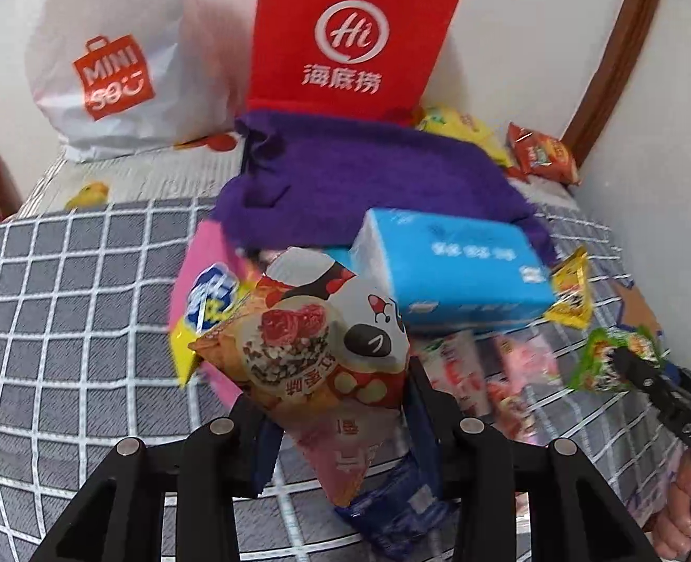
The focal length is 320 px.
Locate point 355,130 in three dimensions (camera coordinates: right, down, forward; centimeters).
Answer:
(1.3, -19.7, 39.2)

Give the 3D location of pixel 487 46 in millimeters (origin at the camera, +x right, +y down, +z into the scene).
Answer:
(249, -413, 415)

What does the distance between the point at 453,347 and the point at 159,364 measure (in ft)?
0.672

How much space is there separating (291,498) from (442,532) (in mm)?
98

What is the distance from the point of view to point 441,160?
42.2 cm

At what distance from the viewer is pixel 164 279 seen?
0.721 ft

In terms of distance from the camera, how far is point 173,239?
0.794 ft

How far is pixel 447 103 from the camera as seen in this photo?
0.502 m

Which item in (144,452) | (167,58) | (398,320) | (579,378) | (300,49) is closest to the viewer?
(144,452)

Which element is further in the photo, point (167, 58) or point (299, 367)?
point (167, 58)

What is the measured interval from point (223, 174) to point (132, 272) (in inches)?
6.04

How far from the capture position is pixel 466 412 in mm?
198

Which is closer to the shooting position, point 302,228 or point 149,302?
point 149,302

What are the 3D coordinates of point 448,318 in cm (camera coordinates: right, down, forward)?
(7.1, 2.6, 21.6)

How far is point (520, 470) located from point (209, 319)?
0.144m

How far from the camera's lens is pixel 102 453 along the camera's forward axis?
0.135 m

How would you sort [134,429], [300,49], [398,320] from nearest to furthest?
1. [398,320]
2. [134,429]
3. [300,49]

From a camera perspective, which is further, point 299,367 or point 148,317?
point 148,317

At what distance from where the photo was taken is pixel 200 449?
6.3cm

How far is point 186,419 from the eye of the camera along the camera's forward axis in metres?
0.167

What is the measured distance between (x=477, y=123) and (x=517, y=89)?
0.154 meters

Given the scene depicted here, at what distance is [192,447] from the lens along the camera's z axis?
0.207ft

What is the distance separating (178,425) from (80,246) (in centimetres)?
18.2
